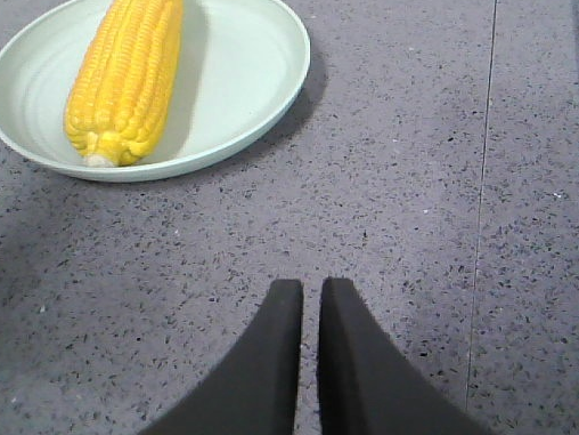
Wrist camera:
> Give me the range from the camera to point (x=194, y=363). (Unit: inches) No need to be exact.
approx. 10 inches
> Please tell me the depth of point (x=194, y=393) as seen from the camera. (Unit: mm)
approx. 76 millimetres
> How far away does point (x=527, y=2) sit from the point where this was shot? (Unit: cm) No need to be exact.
approx. 40 centimetres
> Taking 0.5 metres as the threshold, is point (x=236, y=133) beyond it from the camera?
no
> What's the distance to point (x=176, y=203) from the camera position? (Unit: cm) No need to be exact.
approx. 31 centimetres
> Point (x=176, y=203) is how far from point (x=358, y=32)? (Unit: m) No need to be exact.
approx. 0.19 metres
